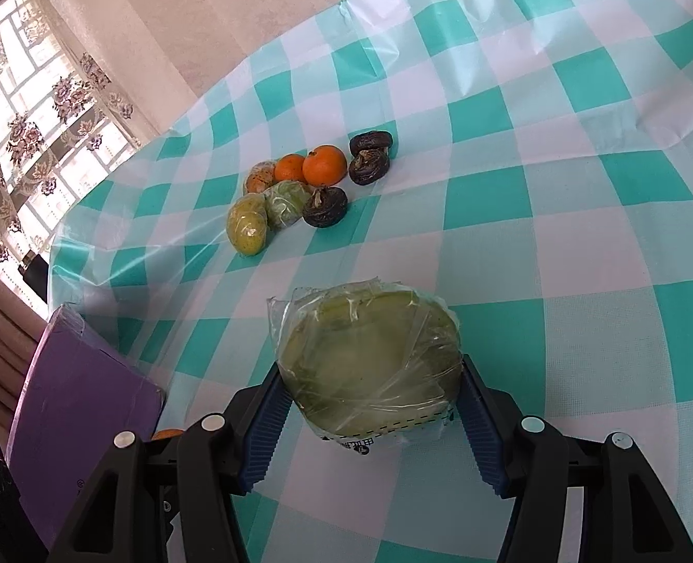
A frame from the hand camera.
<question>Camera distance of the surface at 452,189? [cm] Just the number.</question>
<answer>21</answer>
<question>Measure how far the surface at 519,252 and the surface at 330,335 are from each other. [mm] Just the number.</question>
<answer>116</answer>
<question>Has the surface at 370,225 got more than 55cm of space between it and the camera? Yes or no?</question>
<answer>no</answer>
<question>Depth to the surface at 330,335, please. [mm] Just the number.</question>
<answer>94</answer>
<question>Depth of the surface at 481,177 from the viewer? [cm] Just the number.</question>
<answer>20</answer>
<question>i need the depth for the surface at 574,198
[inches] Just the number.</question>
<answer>6</answer>
